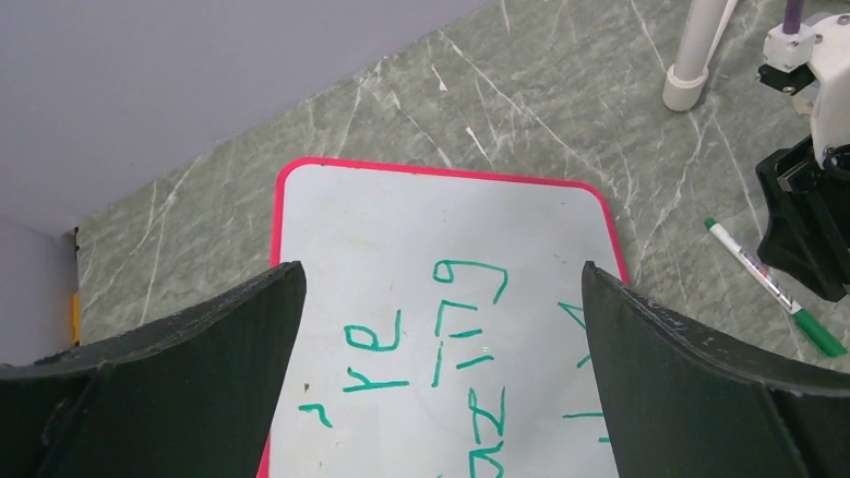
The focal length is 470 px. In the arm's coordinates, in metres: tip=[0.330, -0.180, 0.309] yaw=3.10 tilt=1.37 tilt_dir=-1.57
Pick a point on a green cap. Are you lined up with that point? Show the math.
Green cap: pixel (821, 336)
Spot straight below the gripper: (512, 377)
Error right in the image ~ 0.235 m
Error up in the image ~ 0.036 m
Image right, in the arm's axes = (cos(yaw), sin(yaw)) = (cos(3.10), sin(3.10)) = (-0.999, 0.042)
Image up, in the arm's axes = (-sin(yaw), cos(yaw)) = (-0.042, -0.999)
Move = error right * image right + error up * image up = 0.235 * (-0.999, 0.042) + 0.036 * (-0.042, -0.999) = (-0.236, -0.026) m
Target = tip + move = (0.330, -0.180) + (-0.236, -0.026) = (0.094, -0.206) m
Distance to move = sqrt((-0.236)**2 + (-0.026)**2) = 0.237 m
Lined up (within 0.02 m)? 0.237 >= 0.02, so no
